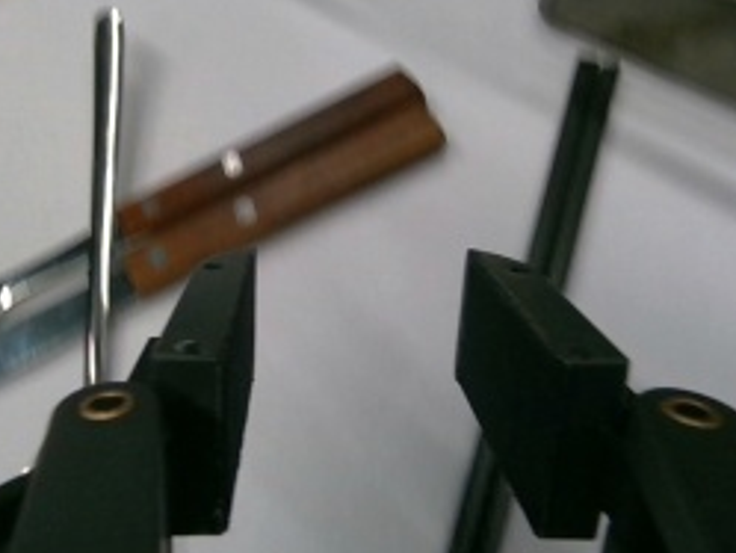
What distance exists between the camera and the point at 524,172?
0.187m

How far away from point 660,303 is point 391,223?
0.070m

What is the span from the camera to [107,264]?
17.2 centimetres

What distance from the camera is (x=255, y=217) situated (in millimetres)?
173

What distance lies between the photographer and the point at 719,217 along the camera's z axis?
6.96 inches

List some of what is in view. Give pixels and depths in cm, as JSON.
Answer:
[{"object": "chopstick", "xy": [574, 164], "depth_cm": 18.2}]

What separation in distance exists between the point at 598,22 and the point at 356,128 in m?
0.082

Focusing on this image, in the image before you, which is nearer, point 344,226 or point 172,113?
point 344,226

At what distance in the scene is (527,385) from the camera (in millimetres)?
81

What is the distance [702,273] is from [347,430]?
96 millimetres

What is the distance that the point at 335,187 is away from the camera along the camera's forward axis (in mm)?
178

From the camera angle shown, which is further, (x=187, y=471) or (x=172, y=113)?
(x=172, y=113)

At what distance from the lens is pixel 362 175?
0.179m

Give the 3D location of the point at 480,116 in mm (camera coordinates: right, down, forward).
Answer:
(33, -48, 198)

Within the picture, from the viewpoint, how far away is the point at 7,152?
20.5cm

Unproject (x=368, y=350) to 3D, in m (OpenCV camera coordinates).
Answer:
(-0.001, 0.018, 0.163)

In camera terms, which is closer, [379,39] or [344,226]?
[344,226]

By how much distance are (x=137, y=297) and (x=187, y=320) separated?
0.095 m
